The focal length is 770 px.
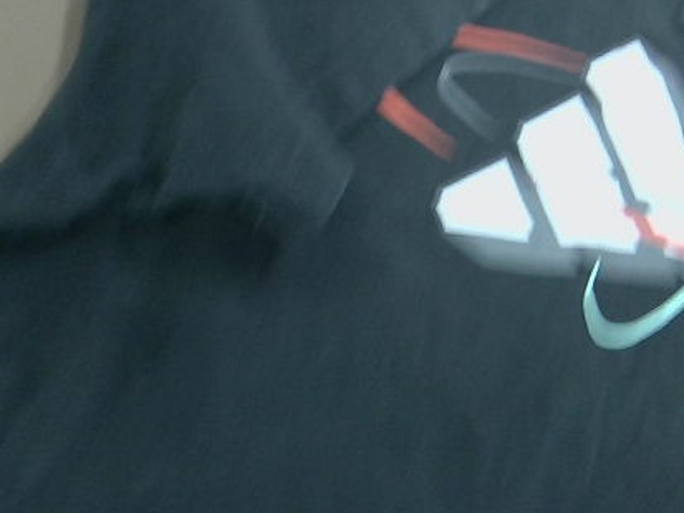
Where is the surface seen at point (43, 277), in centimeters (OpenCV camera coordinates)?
(-10.0, 0.7, 25.6)

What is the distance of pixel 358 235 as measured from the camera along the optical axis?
296 mm

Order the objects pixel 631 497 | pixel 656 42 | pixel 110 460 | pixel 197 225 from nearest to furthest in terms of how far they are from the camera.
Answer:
pixel 110 460, pixel 197 225, pixel 631 497, pixel 656 42

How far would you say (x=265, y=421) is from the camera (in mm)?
266

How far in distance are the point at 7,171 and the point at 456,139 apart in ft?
0.565

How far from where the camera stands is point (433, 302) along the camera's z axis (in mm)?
298

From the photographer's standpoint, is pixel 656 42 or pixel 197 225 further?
pixel 656 42

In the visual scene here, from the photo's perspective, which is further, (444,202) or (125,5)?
(444,202)

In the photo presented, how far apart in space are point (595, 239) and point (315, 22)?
14.7 cm

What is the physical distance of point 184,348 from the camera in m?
0.263

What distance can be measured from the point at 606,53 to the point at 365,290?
16.7 cm

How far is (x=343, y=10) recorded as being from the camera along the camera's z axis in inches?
12.53

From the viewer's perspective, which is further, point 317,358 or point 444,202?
point 444,202

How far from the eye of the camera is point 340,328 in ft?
0.927

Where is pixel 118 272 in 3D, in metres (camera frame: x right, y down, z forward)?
(-0.077, 0.005, 0.264)

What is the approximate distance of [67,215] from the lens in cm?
26.3

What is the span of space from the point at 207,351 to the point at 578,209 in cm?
16.9

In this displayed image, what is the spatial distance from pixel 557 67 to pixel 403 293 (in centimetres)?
13.2

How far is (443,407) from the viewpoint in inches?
11.31

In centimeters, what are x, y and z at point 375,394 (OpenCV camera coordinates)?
(1.2, 5.1, 28.0)

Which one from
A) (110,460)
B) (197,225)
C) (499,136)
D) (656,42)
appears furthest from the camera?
(656,42)

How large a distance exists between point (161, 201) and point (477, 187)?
0.128m

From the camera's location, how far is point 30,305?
253 millimetres
